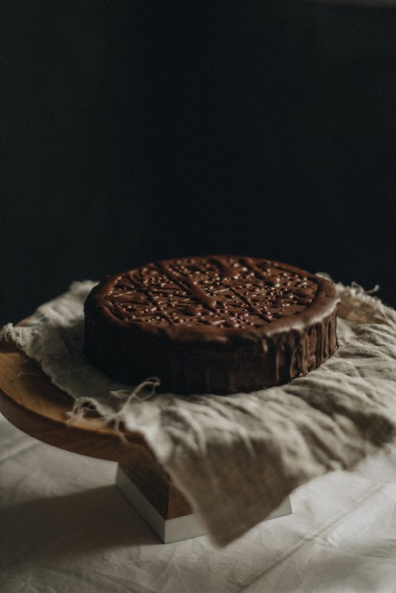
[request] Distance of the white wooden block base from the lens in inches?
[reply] 34.6
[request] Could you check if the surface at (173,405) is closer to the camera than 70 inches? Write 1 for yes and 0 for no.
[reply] 1
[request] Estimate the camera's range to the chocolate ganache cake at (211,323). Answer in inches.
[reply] 32.3
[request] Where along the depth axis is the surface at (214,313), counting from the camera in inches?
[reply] 33.2
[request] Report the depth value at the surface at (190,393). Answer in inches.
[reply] 32.0
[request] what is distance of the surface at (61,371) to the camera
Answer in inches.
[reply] 33.4
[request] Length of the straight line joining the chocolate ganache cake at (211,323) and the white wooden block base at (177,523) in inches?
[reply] 7.2
